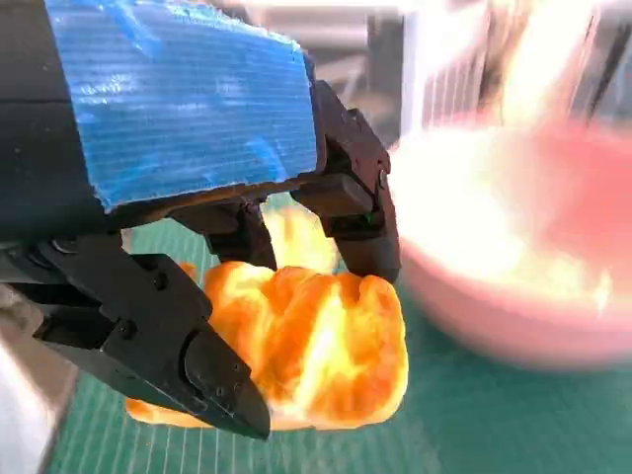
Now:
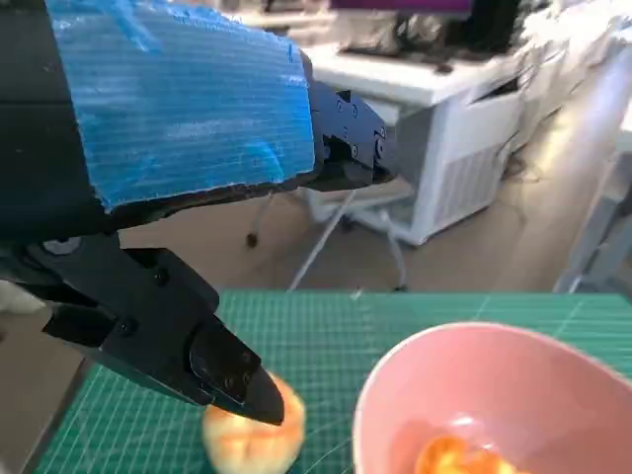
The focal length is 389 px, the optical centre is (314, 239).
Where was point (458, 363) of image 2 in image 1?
[465, 165]
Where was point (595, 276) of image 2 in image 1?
hidden
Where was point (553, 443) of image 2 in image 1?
[560, 217]
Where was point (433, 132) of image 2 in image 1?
[406, 46]
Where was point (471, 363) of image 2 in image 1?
[477, 164]
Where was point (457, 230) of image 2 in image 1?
hidden
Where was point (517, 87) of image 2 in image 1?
out of view
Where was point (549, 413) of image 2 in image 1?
[553, 192]
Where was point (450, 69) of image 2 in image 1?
out of view
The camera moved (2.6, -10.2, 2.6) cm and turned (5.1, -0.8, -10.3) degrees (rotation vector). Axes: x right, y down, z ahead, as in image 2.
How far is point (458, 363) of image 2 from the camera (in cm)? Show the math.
Same point in image 1: (465, 165)
Lens distortion: small
Without the rotation = (465, 165) rotated by (-5.1, 0.8, 10.3) degrees = (477, 228)
Disparity in y = 228 - 363 = -135 px
Pixels from centre = 228 - 239 = -11 px
Depth = (focal length × move down - pixels from centre × move ahead) / disparity = (389 × (-10.2) - (-11) × 2.6) / (-135) = (-3967.8 - (-28.6)) / (-135) = -3939.2 / (-135) = 29.2 cm
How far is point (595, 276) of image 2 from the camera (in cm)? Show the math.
Same point in image 1: hidden, so can't triangulate
Depth by eye ≈ 96.3 cm
